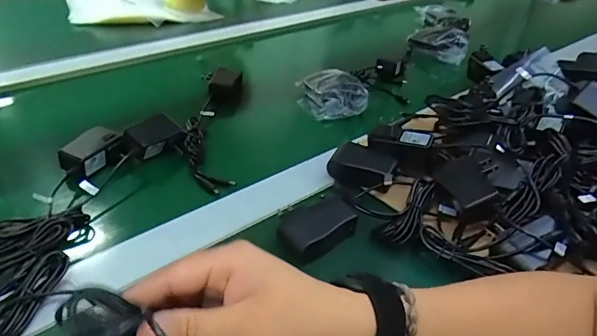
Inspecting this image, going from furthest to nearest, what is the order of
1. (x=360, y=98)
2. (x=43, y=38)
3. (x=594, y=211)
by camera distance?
(x=43, y=38), (x=360, y=98), (x=594, y=211)

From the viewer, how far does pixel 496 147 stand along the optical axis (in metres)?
0.468

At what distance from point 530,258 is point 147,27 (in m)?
0.797

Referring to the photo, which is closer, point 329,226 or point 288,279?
point 288,279

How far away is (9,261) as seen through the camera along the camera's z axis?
379 millimetres

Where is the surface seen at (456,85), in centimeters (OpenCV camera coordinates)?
(31.9, -16.7, 90.6)

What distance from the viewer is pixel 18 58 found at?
973 mm

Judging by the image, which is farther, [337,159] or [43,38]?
[43,38]

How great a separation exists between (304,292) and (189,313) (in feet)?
0.190

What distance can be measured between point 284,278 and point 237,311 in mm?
29

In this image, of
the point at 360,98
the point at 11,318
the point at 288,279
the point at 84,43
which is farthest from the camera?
the point at 84,43

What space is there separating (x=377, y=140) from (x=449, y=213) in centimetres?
11.6

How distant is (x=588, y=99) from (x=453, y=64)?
40.3cm

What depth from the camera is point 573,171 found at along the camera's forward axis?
0.467 m

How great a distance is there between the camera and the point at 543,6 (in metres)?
1.411

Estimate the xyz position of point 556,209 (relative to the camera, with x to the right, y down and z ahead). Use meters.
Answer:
(0.254, 0.041, 0.440)

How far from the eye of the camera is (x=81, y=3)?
89.6 centimetres

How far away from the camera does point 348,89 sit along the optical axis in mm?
652

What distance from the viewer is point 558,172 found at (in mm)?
453

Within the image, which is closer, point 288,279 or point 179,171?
point 288,279

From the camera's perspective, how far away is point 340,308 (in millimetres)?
233

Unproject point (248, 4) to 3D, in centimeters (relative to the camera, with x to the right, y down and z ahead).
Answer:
(-14.4, -46.6, 128.3)

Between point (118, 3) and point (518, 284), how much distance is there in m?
0.899
